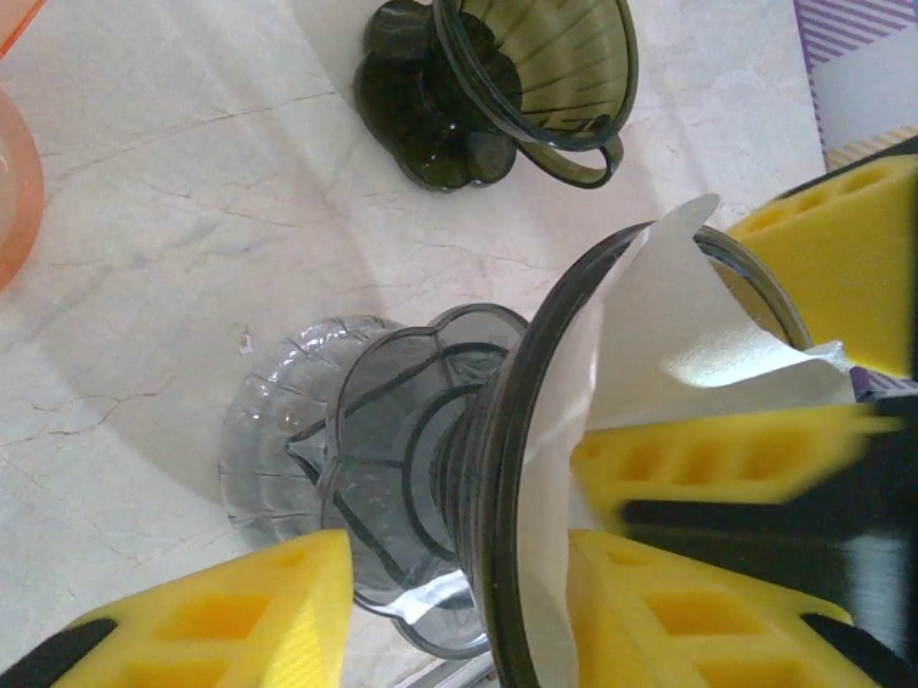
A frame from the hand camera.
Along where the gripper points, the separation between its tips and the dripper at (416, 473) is 52 millimeters.
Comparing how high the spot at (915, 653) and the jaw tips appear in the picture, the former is lower.
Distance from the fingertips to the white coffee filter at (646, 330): 51 millimeters.
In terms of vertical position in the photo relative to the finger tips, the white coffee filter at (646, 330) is further up.
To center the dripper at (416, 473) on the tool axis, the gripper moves 10 millimeters to the left and 24 millimeters down.
